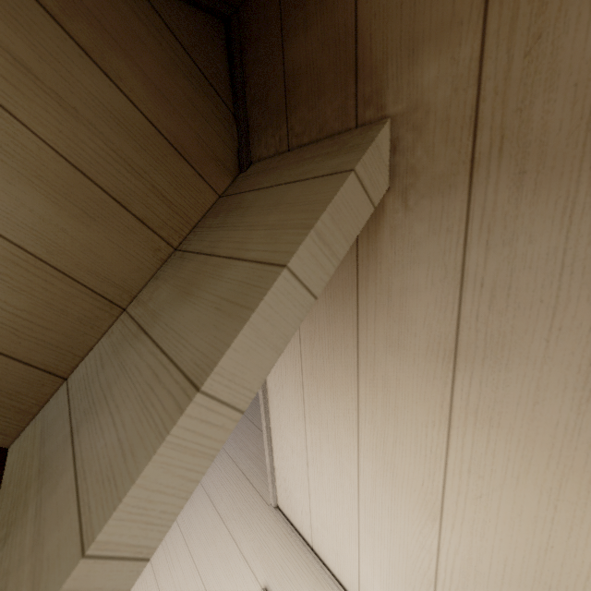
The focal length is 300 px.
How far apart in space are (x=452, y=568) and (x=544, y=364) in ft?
1.82

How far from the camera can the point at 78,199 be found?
0.72m

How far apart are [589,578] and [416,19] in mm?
945

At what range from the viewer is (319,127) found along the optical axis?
2.31ft

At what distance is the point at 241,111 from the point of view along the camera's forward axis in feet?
2.96

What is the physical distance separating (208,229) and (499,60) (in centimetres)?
68

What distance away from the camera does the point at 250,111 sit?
2.96ft

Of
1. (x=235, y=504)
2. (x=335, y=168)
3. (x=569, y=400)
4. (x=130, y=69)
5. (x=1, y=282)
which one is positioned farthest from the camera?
(x=235, y=504)

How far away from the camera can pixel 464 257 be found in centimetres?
51

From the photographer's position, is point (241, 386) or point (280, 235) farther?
point (280, 235)

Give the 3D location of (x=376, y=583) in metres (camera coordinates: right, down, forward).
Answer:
(0.25, 0.88, 0.90)

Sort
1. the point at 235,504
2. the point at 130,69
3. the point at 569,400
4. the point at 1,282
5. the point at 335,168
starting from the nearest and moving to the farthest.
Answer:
the point at 569,400, the point at 335,168, the point at 1,282, the point at 130,69, the point at 235,504

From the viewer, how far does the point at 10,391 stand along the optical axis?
700mm

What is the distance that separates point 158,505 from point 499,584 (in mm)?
685

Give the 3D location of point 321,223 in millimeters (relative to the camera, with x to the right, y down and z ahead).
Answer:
(44, -122, 497)

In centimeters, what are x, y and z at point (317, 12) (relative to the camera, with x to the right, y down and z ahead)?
(5, -62, 64)

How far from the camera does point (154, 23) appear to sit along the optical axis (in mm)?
757

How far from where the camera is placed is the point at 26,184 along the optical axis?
2.16 ft

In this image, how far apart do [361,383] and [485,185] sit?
523mm

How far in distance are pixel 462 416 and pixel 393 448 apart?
23cm

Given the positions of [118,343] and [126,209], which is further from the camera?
[126,209]

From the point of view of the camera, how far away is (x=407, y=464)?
71 centimetres
